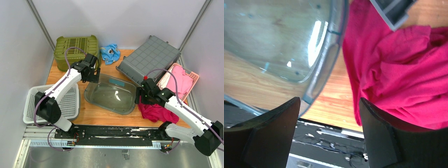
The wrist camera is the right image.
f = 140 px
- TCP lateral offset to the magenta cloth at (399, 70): 3.2 inches to the right
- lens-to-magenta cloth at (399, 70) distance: 6.2 inches
